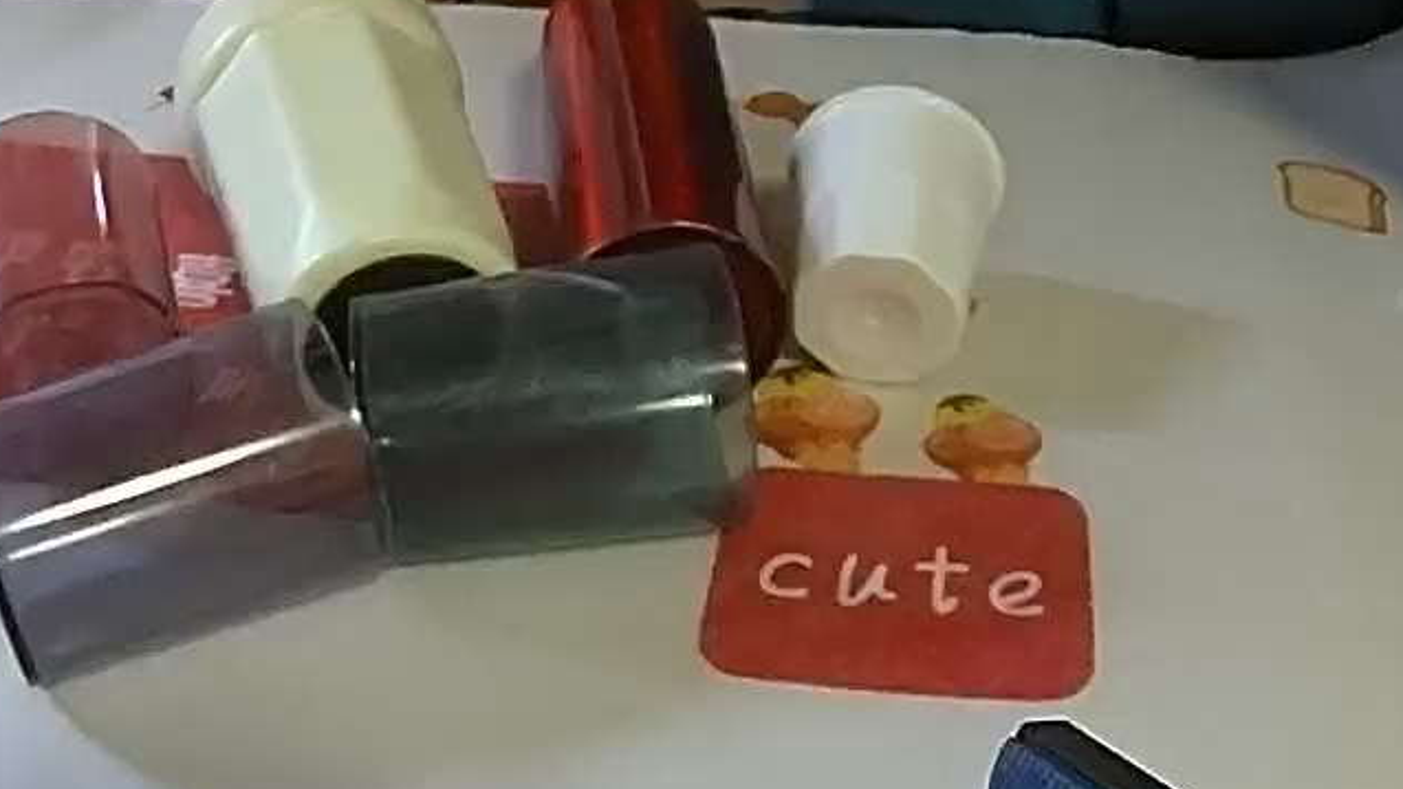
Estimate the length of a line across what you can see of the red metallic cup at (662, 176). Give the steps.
Physical size ~ 5.4 cm
Endpoints: (558, 206), (743, 154)
Size in pixels = sqrt((743 - 558)**2 + (206 - 154)**2) = 192 px
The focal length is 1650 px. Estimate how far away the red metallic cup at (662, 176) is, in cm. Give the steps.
Distance from the camera = focal length * physical size / size in pixels = 1650 * 5.4 / 192 = 46.4 cm
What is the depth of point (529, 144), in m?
0.563
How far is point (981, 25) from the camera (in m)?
0.649
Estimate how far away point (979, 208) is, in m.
0.445
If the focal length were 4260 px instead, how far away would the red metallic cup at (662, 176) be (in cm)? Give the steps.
Distance from the camera = focal length * physical size / size in pixels = 4260 * 5.4 / 192 = 119.8 cm
